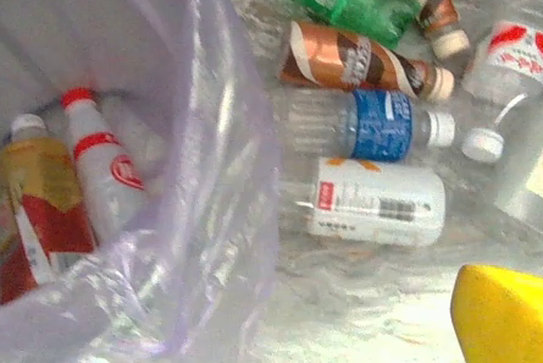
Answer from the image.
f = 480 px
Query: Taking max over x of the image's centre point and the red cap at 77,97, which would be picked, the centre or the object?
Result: The centre
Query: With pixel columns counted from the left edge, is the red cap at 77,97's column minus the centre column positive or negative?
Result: Negative
